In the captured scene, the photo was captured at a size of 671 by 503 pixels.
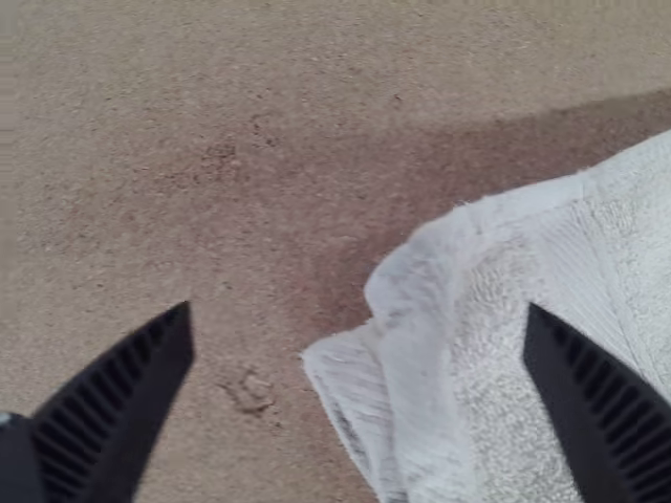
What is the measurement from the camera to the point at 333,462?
159 mm

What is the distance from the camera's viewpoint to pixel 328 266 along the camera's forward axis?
0.564 feet

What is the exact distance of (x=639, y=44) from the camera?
0.682 ft

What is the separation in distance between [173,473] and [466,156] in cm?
13.6

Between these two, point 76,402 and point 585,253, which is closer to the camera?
point 76,402

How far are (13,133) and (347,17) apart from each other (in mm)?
132

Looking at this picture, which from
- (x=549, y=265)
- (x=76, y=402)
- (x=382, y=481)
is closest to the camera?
(x=76, y=402)

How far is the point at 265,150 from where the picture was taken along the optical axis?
17.8 centimetres

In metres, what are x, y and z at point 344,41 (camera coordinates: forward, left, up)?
(0.190, 0.006, 0.077)

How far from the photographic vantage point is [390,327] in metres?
0.168

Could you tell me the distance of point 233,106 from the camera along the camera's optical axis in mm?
180

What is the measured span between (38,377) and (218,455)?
0.214ft

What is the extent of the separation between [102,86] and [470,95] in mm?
131

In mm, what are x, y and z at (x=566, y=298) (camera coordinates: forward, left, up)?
(175, -66, -12)

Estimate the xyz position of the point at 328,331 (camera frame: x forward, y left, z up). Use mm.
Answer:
(167, 10, -20)

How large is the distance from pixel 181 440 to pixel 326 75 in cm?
12.6

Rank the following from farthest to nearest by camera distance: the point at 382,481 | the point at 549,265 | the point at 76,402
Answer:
the point at 549,265 > the point at 382,481 > the point at 76,402

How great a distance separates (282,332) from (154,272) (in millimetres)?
43

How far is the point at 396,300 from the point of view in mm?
170

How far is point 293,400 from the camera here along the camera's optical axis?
162 mm

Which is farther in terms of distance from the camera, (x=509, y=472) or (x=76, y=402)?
(x=509, y=472)

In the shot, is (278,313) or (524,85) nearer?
(278,313)

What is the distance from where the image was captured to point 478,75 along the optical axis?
0.193m
